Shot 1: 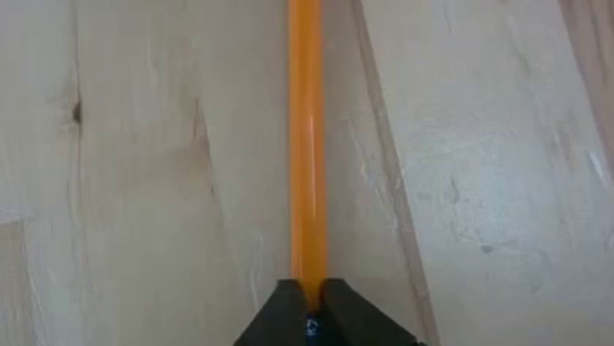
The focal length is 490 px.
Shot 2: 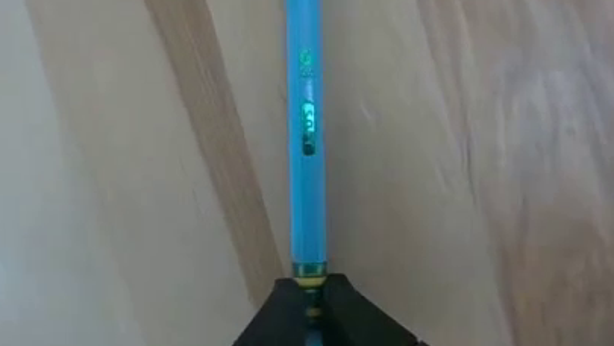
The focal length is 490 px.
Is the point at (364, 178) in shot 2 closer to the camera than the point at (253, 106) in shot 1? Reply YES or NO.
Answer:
YES
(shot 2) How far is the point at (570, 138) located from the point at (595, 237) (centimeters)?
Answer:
Around 1.5 centimeters
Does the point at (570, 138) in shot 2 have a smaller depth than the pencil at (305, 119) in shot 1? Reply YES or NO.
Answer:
YES
